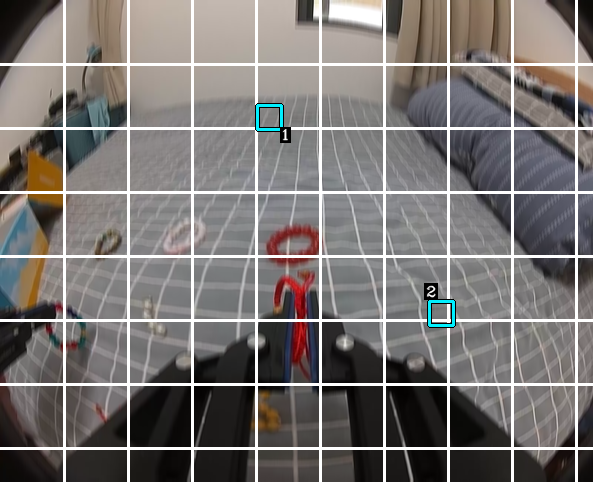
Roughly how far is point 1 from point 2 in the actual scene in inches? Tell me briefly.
Roughly 32.9 inches.
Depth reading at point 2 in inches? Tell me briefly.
About 8.7 inches from the camera.
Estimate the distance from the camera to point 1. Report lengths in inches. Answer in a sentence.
That's 30.5 inches.
